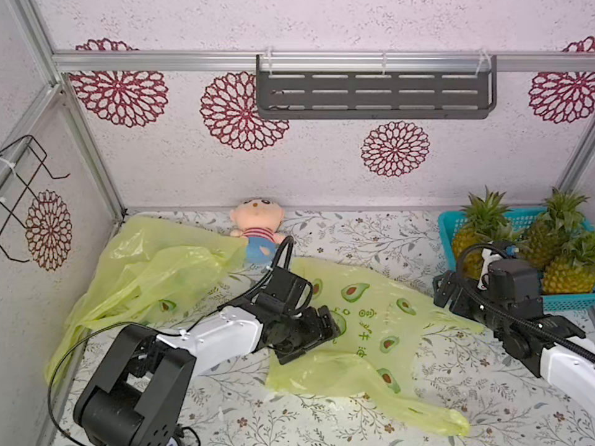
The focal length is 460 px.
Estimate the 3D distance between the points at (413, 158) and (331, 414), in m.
0.66
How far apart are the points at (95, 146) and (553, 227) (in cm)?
106.3
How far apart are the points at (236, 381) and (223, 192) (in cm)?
53.4
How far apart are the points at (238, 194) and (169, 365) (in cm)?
80.3
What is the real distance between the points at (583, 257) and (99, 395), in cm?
88.0
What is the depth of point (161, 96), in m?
1.02
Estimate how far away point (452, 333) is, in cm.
100.5
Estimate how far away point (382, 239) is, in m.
1.19
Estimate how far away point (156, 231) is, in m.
1.07
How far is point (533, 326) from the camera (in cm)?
61.3
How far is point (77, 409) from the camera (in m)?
0.49
